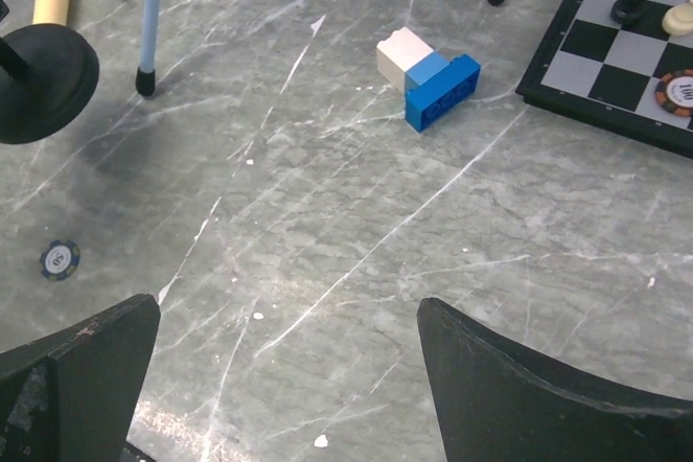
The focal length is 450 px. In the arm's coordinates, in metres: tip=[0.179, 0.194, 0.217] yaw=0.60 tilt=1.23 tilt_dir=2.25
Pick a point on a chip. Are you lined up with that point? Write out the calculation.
Chip: pixel (686, 94)
Spot straight below the gripper: (353, 366)
Error right in the image ≈ 0.259 m
Error up in the image ≈ 0.192 m
Image right, in the arm's axes = (cos(yaw), sin(yaw)) = (cos(0.60), sin(0.60)) = (0.825, 0.565)
Image up, in the arm's axes = (-sin(yaw), cos(yaw)) = (-0.565, 0.825)
Move = error right × image right + error up × image up = 0.259 × (0.825, 0.565) + 0.192 × (-0.565, 0.825) = (0.105, 0.305) m
Target = tip + move = (0.179, 0.194) + (0.105, 0.305) = (0.284, 0.499) m
Length of the move = √(0.105² + 0.305²) = 0.323 m
Lined up (within 0.02 m)? 0.323 ≥ 0.02, so no
